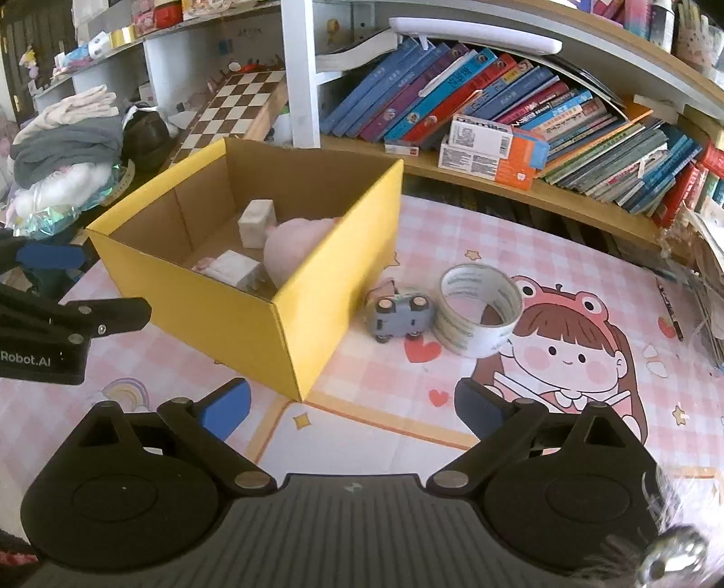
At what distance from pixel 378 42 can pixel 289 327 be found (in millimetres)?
425

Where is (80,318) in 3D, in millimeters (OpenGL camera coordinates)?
(-115, -7, -110)

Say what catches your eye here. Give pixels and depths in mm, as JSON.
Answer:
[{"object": "grey toy car", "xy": [398, 316], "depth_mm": 285}]

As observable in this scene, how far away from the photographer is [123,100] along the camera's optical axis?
762mm

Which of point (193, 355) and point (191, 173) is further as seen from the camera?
point (191, 173)

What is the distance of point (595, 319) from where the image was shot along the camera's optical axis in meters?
0.319

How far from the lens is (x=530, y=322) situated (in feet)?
1.044

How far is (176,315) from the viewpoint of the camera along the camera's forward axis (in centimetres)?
26.1

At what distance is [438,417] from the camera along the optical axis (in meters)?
0.253

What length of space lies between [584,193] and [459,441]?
0.461m

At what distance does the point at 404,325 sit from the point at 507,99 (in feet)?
1.274

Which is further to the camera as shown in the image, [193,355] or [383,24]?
[383,24]

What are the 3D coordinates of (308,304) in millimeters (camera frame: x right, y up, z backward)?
(-27, -2, -215)

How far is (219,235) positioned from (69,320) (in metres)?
0.334

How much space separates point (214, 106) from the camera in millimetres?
485

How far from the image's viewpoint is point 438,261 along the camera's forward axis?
0.382 meters

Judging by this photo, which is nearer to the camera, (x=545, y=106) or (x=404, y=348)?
(x=404, y=348)

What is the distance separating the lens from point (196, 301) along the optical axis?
21.9 centimetres
